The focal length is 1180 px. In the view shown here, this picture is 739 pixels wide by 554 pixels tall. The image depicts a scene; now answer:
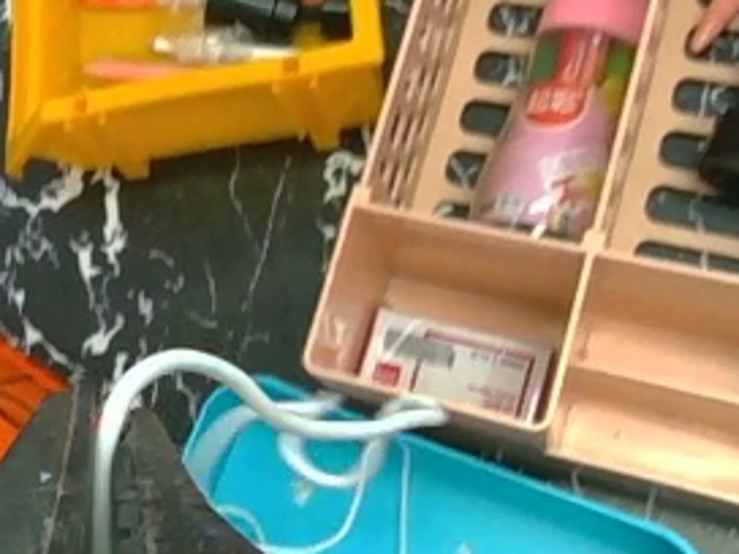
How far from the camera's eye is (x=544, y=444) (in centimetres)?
42.4

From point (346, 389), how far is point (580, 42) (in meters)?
0.167

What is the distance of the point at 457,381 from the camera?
0.474m

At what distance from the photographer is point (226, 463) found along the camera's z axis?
0.493 meters

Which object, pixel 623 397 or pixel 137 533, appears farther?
pixel 623 397

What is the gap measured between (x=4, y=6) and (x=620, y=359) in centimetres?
34.5

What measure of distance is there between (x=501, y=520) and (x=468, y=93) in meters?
0.178

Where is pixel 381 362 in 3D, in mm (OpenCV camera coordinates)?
(3, 34, 481)

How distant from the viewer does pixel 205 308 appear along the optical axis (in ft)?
1.698

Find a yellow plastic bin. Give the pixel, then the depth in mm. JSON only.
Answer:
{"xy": [188, 120], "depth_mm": 493}

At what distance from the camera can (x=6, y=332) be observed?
0.530 m

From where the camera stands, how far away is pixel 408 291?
50.0 centimetres

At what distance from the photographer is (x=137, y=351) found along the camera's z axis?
517 mm

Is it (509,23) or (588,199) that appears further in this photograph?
(509,23)

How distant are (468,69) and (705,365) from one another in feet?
0.510

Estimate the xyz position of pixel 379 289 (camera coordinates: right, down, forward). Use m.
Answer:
(0.002, 0.005, 0.490)

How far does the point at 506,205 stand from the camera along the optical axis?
0.458 m

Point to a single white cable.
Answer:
[275,414]

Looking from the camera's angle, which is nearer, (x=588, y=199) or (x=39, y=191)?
(x=588, y=199)
